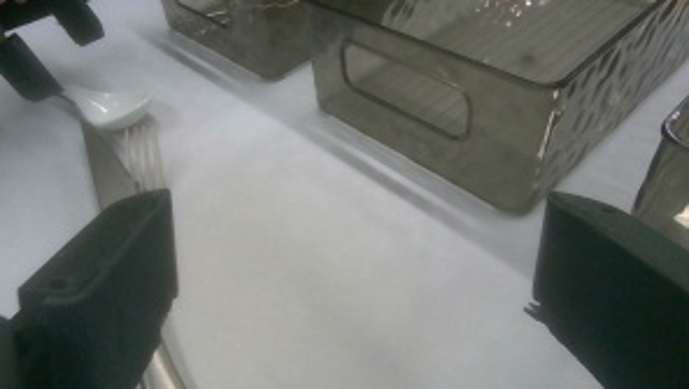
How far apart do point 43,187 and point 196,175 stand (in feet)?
0.32

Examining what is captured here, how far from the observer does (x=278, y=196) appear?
0.28 m

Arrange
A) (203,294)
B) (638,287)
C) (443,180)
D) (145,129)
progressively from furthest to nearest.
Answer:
1. (145,129)
2. (443,180)
3. (203,294)
4. (638,287)

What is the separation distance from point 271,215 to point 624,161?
0.624 ft

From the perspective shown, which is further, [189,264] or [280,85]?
[280,85]

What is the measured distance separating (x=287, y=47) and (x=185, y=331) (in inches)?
8.35

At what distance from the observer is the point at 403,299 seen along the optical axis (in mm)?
226

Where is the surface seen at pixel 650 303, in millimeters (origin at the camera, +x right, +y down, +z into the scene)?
(44, 16, 75)

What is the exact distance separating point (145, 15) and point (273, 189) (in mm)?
281

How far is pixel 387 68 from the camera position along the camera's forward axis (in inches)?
11.20

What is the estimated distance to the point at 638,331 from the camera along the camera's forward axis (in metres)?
0.08

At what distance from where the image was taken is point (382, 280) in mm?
234

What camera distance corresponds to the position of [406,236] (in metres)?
0.25

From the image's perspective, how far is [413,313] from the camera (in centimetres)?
22.1

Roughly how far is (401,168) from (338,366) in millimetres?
121

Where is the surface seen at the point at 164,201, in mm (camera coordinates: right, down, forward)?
(-33, 1, 90)

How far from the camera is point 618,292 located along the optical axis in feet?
0.27

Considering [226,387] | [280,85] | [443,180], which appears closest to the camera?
[226,387]

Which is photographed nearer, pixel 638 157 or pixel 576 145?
pixel 576 145

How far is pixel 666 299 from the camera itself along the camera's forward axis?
73 mm

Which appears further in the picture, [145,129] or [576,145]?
[145,129]

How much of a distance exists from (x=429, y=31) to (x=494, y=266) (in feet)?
0.69

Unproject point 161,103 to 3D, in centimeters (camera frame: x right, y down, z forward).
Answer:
(-13.1, -6.5, 35.1)
